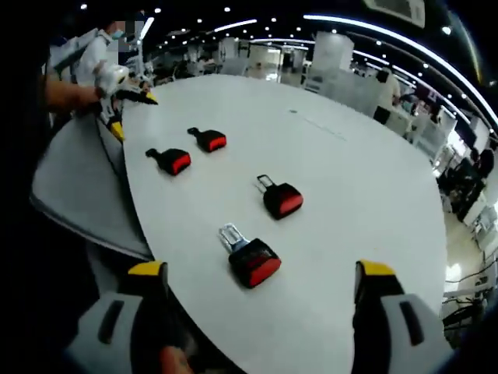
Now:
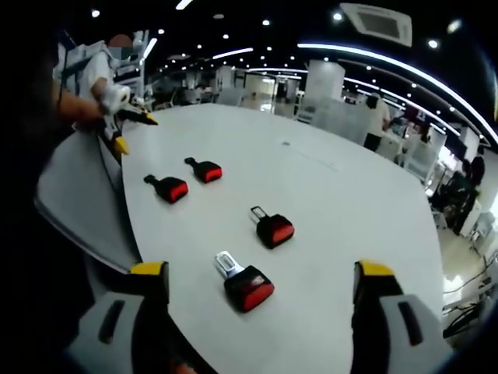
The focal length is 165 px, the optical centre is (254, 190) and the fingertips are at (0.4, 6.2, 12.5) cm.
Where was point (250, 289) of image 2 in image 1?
[256, 264]
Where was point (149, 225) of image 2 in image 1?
[151, 200]
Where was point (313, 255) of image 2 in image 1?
[321, 228]
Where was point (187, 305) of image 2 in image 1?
[190, 283]
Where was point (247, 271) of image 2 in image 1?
[252, 245]
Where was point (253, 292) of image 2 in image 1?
[259, 267]
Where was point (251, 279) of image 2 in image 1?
[257, 253]
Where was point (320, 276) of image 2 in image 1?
[328, 252]
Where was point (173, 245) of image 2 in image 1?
[177, 219]
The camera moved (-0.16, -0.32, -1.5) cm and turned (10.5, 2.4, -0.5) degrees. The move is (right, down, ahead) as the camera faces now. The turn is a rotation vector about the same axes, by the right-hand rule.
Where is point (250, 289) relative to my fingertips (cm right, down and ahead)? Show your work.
Match in image 1: (256, 264)
Lens distortion: too large to triangulate
Depth by eye ≈ 16.8 cm
Right of the camera ≈ -0.4 cm
Down from the camera ≈ 11.5 cm
From the fingertips = (right, down, depth) − fingertips = (-0.4, 11.5, 16.8) − (0.4, 6.2, 12.5) = (-0.8, 5.3, 4.3) cm
Would the fingertips close on that exact spot? no
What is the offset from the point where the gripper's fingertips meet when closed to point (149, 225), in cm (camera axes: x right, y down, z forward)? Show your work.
Match in image 1: (151, 200)
Lens distortion: too large to triangulate
Depth by eye ≈ 25.7 cm
Right of the camera ≈ -19.3 cm
Down from the camera ≈ 6.4 cm
From the fingertips = (right, down, depth) − fingertips = (-19.3, 6.4, 25.7) − (0.4, 6.2, 12.5) = (-19.7, 0.2, 13.2) cm
Would the fingertips close on that exact spot? no
